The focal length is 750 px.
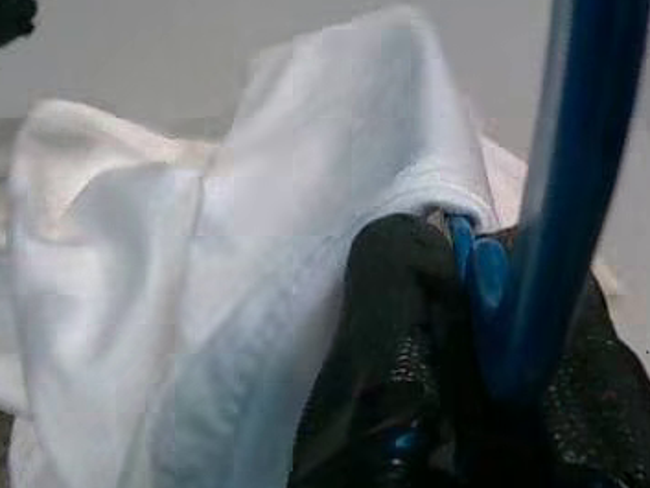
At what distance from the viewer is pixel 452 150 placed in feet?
0.36

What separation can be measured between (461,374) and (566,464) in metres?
0.01

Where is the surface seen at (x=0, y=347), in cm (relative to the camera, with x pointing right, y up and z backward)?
(-10.3, -3.2, -25.1)

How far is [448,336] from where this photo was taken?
2.65 inches

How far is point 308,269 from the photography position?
11.7cm

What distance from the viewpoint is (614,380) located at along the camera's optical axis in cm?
6.2

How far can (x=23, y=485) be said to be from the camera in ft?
0.69

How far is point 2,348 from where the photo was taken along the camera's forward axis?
0.820ft

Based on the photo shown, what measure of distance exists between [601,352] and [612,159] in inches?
0.80

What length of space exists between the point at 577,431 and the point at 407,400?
0.01 m

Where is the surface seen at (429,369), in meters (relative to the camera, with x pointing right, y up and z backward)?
(0.009, -0.011, -0.063)

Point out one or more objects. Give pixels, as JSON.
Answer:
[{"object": "blue hanger", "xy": [595, 43]}]

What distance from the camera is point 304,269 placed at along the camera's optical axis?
119 millimetres

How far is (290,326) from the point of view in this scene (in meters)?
0.11
